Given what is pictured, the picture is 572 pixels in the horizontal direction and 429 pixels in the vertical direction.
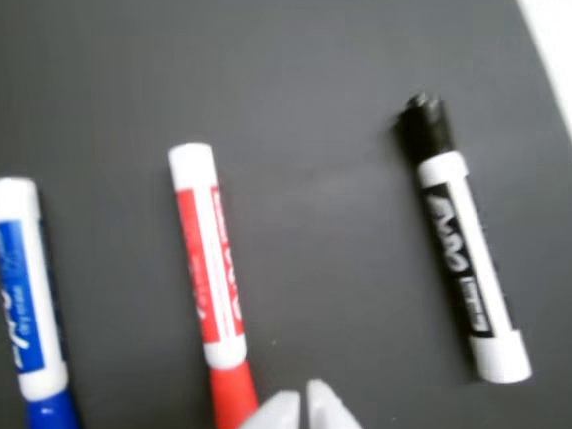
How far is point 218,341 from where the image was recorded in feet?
0.425

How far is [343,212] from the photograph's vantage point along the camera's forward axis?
0.488 feet

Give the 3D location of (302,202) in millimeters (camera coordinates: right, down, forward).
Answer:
(7, -5, 150)

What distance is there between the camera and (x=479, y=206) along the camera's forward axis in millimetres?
147

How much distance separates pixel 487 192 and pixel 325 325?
88 mm

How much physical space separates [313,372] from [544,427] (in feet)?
0.309

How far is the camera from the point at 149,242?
156 millimetres

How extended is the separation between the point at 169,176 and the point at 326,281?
84 mm

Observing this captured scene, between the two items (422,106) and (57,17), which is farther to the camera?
(57,17)

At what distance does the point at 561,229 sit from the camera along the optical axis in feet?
0.473

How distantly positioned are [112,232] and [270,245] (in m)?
0.073

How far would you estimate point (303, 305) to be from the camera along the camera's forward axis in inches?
5.75

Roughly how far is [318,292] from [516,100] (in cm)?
11.8

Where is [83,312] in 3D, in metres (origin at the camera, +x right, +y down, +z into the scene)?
(-0.091, 0.044, 0.154)

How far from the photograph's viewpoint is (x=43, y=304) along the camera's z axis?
137 mm

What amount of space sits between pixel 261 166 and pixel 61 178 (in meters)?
0.094

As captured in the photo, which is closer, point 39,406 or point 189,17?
point 39,406

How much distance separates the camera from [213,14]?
0.164 meters

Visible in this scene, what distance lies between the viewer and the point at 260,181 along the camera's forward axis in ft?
0.501

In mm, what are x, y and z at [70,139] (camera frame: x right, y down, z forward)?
(-102, -35, 162)
